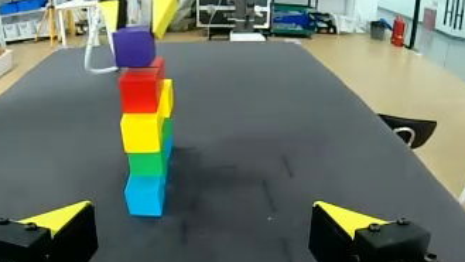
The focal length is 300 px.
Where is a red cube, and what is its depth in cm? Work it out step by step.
Pixel: (140, 84)
Edge pixels: (142, 68), (142, 112)
Apparent size = 112 − 68 = 44 px
Physical size ≈ 3.6 cm
Distance = focal length × physical size ÷ apparent size = 300 × 3.6 ÷ 44 = 24.5 cm
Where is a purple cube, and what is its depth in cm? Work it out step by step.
Pixel: (134, 41)
Edge pixels: (134, 26), (134, 67)
Apparent size = 67 − 26 = 41 px
Physical size ≈ 3.4 cm
Distance = focal length × physical size ÷ apparent size = 300 × 3.4 ÷ 41 = 24.9 cm
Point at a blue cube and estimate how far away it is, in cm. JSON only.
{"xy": [143, 190], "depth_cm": 24.7}
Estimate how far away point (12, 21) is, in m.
3.856
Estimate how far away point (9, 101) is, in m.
0.463
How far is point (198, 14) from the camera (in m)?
3.919
